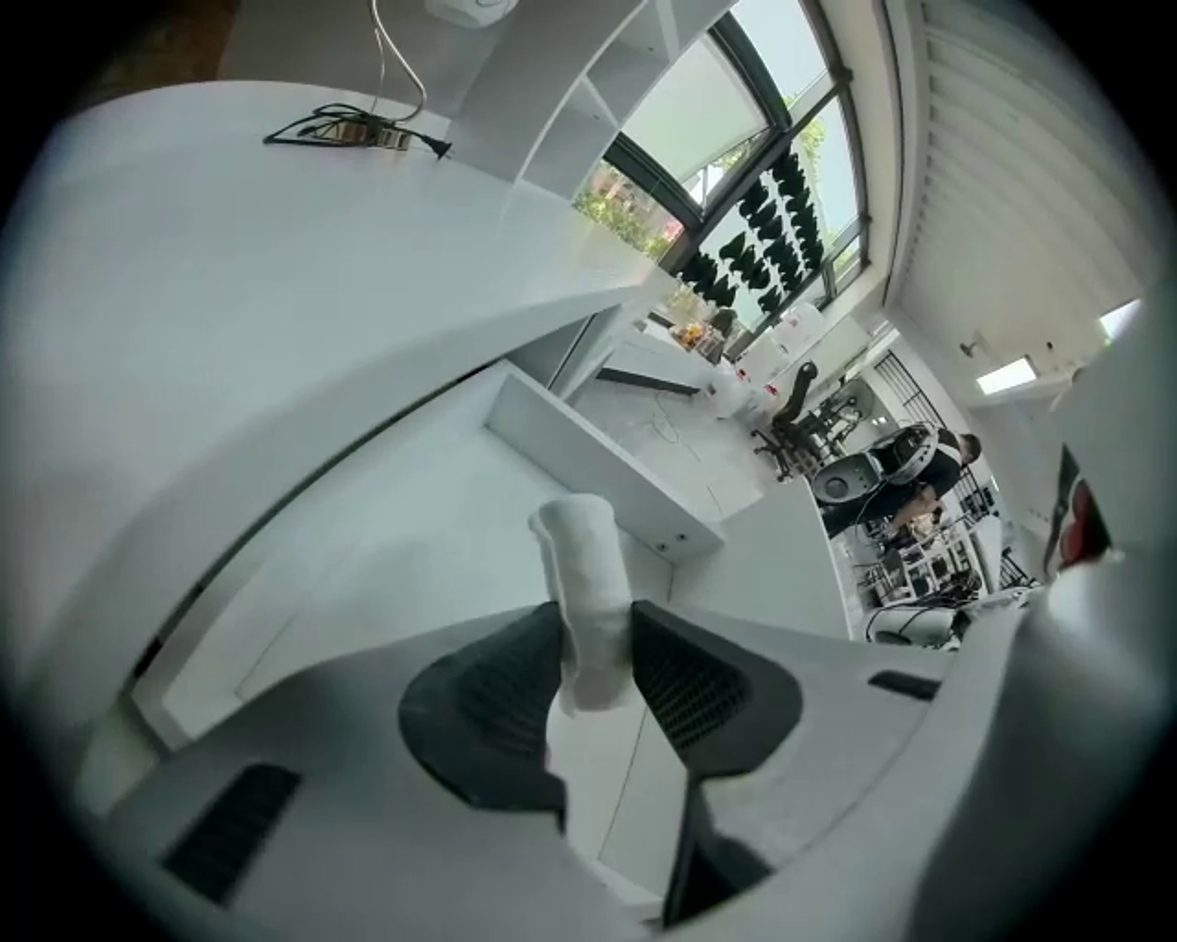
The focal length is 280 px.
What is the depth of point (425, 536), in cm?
20.5
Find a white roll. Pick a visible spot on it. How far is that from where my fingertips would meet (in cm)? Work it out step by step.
Where the fingertips would meet: at (609, 596), depth ≈ 11.0 cm
White roll: at (585, 598), depth ≈ 10.2 cm
Forward = object depth - fingertip depth = 10.2 - 11.0 = -0.8 cm
Right of the fingertips ≈ -1.0 cm
Down from the fingertips ≈ -0.3 cm
Straight-line distance = √(forward² + right² + down²) = √((-0.8)² + (-1.0)² + (-0.3)²) = 1.3 cm
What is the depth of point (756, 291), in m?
2.050
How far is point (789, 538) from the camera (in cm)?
21.5
